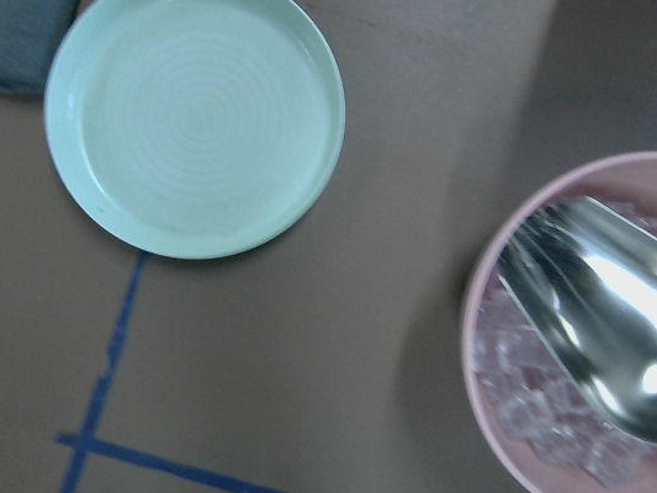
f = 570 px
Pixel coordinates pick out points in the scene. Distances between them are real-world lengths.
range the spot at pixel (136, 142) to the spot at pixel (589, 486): 34.9cm
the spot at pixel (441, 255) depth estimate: 38.5cm
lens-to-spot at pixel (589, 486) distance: 32.5cm
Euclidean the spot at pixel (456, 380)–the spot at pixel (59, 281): 27.3cm
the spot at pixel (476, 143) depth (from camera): 38.5cm
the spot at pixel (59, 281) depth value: 38.0cm
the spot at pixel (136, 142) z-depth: 37.8cm
